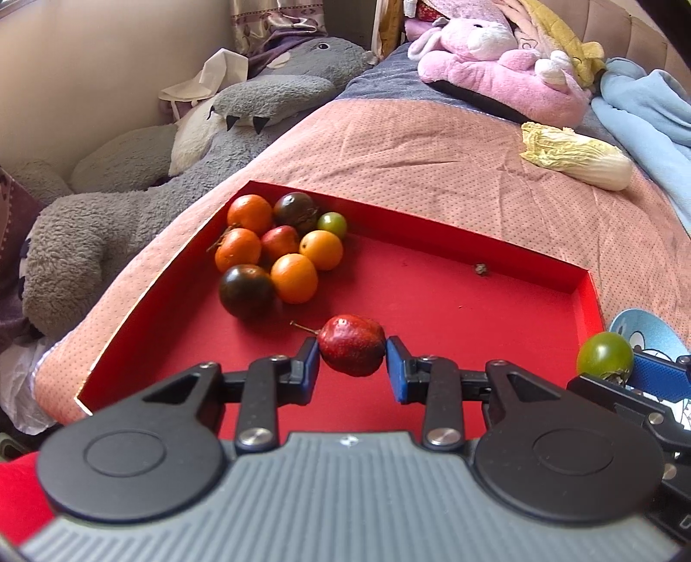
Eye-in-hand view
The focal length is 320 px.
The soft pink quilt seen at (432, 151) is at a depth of 39.5 cm.
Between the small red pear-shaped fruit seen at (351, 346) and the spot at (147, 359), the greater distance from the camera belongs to the spot at (147, 359).
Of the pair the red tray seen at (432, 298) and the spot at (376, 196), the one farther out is the spot at (376, 196).
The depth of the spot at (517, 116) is 48.3 cm.
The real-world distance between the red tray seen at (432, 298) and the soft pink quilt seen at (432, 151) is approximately 23.5 cm.
